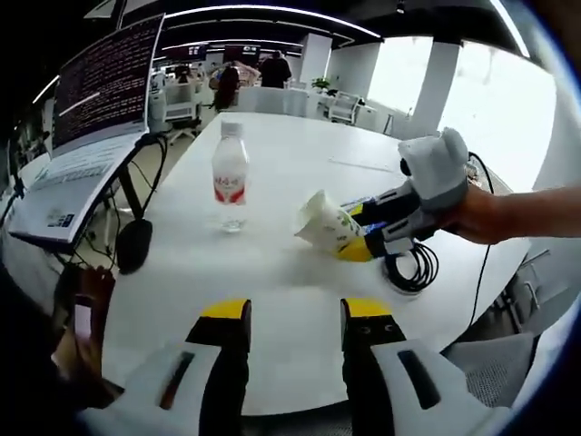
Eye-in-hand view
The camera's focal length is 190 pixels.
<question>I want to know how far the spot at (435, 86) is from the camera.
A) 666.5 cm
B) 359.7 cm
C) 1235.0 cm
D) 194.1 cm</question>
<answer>D)</answer>
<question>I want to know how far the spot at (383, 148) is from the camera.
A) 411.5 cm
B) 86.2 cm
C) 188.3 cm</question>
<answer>B)</answer>
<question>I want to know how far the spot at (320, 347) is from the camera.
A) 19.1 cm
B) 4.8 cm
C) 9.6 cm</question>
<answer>A)</answer>
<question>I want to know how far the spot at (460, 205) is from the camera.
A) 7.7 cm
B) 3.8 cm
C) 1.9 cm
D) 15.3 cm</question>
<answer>D)</answer>
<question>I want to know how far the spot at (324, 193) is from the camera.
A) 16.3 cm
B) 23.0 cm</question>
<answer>B)</answer>
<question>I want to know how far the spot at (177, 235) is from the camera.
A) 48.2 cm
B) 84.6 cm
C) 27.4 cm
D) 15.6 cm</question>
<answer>C)</answer>
